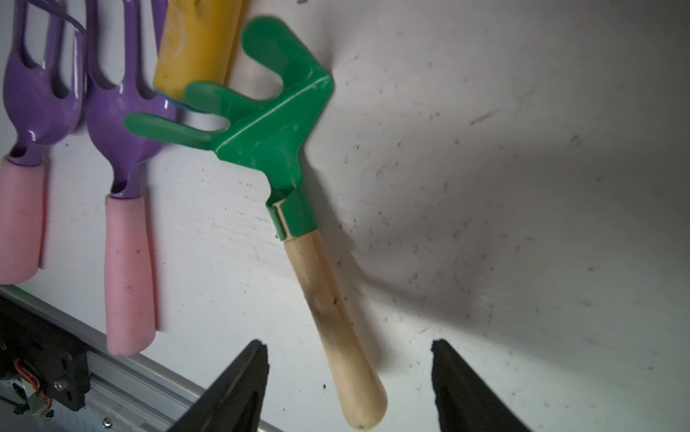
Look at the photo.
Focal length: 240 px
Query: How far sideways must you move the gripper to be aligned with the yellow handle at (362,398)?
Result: Right 8 millimeters.
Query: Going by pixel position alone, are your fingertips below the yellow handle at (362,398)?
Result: No.
